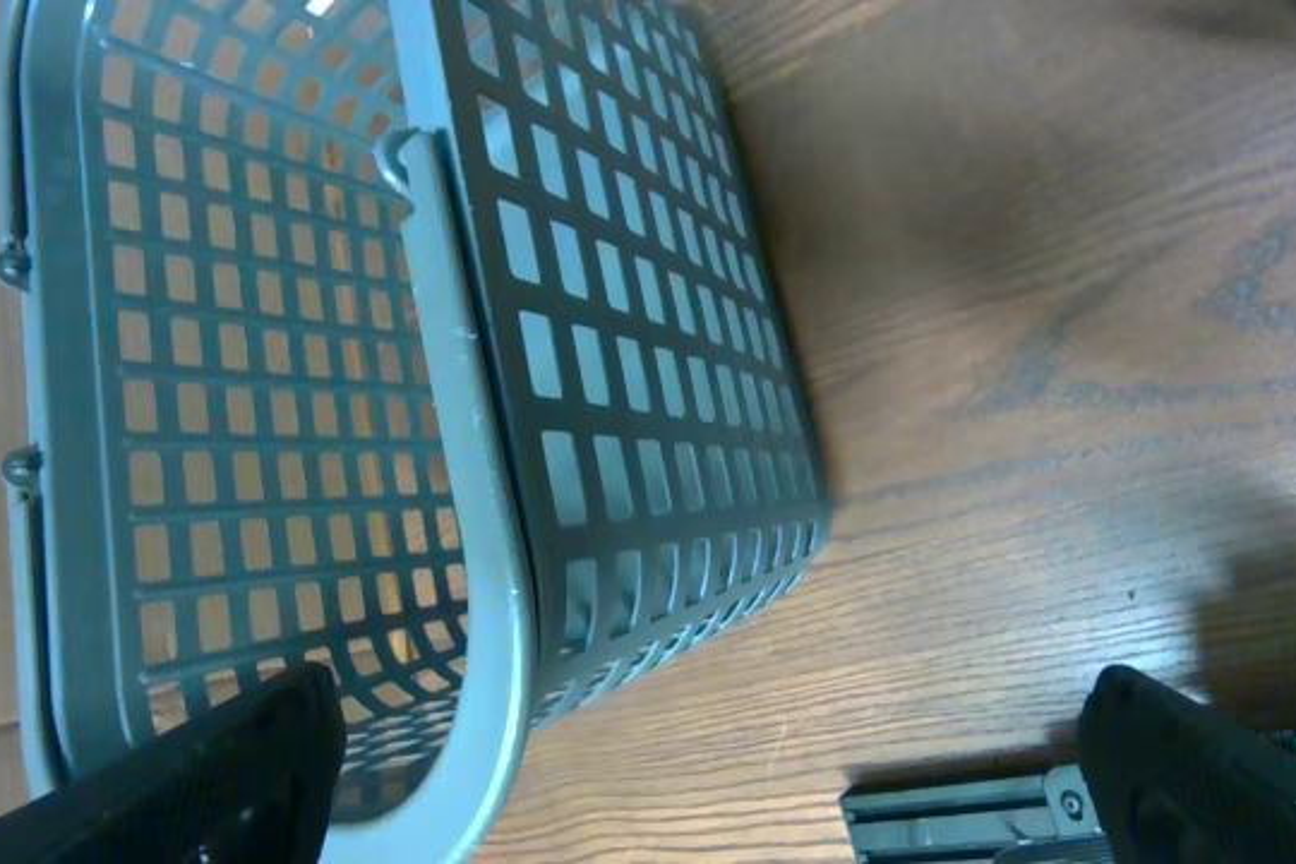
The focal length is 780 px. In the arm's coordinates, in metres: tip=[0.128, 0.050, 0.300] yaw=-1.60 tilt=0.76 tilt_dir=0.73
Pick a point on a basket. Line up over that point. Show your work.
Basket: pixel (483, 147)
Spot straight below the gripper: (1073, 550)
Offset right in the image ≈ -0.107 m
Offset up in the image ≈ 0.117 m
Image right, in the arm's axes = (cos(yaw), sin(yaw)) = (cos(-1.60), sin(-1.60)) = (-0.029, -1.000)
Image up, in the arm's axes = (-sin(yaw), cos(yaw)) = (1.000, -0.029)
Move = offset right × image right + offset up × image up = -0.107 × (-0.029, -1.000) + 0.117 × (1.000, -0.029) = (0.120, 0.104) m
New position = tip + move = (0.128, 0.050) + (0.120, 0.104) = (0.248, 0.154) m
Distance to move = √(0.120² + 0.104²) = 0.159 m
Lined up to begin with (within 0.02 m)? 0.159 ≥ 0.02, so no
